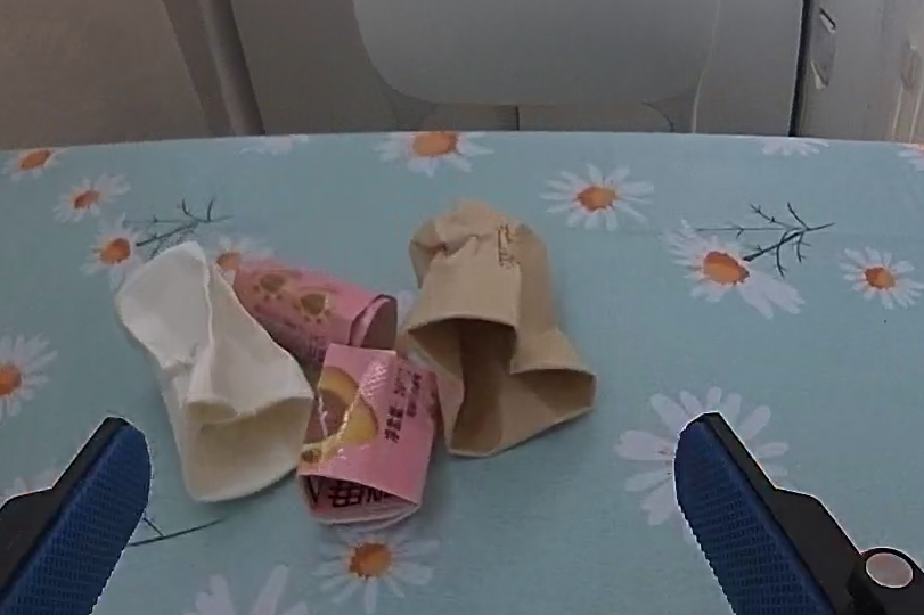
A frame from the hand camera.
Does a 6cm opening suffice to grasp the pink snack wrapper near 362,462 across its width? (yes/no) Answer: yes
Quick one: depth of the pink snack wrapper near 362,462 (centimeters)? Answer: Somewhere near 20.4cm.
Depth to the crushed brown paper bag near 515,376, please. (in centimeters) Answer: Somewhere near 23.0cm.
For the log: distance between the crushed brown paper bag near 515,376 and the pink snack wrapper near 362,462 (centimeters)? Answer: About 6.0cm.
